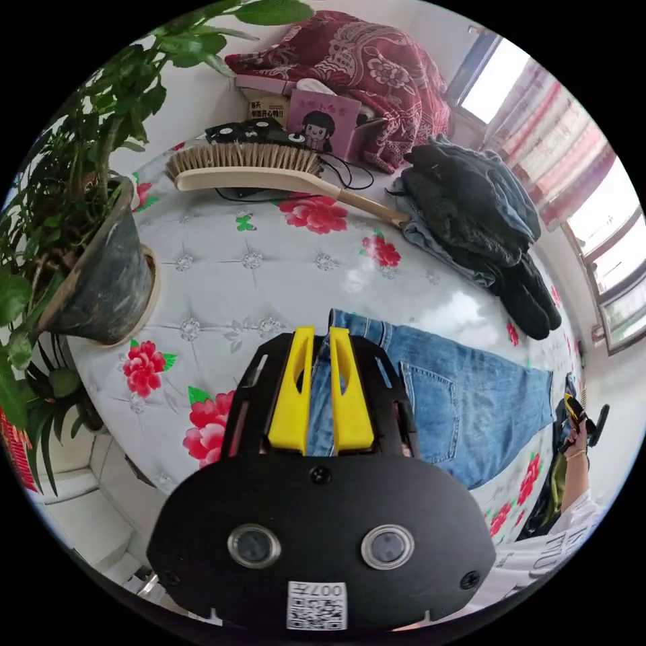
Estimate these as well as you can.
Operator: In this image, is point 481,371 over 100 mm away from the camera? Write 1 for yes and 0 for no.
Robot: 1
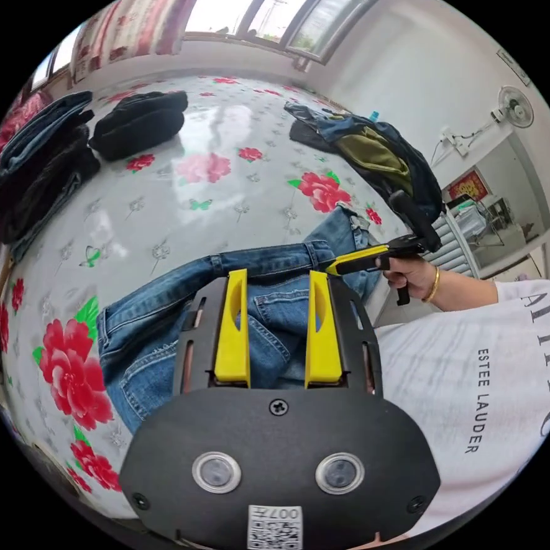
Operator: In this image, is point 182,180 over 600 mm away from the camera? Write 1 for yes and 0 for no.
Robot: 0
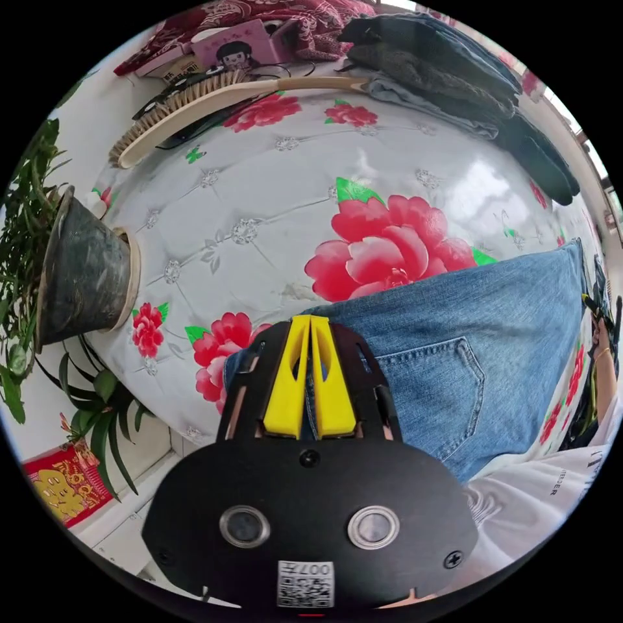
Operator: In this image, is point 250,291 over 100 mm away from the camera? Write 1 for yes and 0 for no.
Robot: 1
